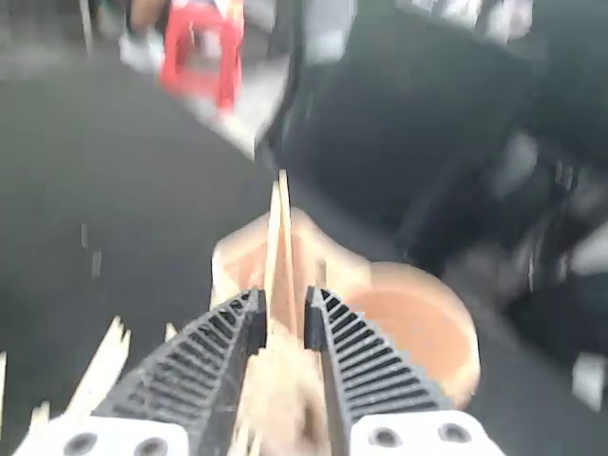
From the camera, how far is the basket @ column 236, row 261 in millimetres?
260 mm
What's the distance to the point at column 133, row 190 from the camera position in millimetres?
448 mm
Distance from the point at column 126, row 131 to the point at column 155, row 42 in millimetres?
1048 mm
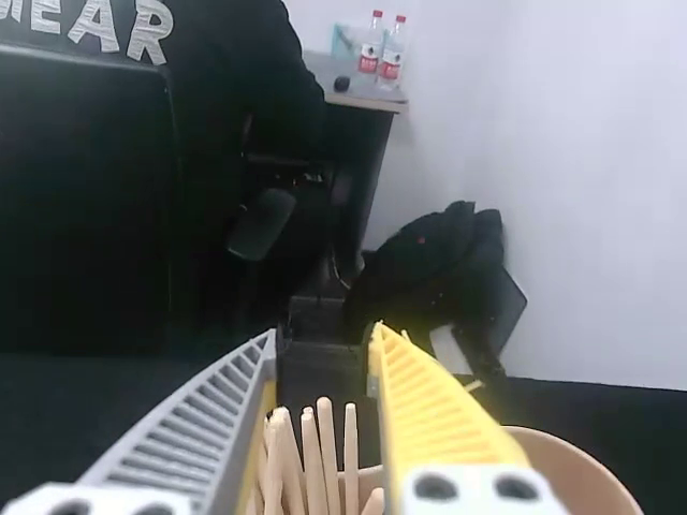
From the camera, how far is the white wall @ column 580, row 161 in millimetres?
987 mm
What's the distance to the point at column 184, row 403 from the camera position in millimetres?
92 mm
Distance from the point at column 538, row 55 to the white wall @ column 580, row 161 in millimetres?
329 mm
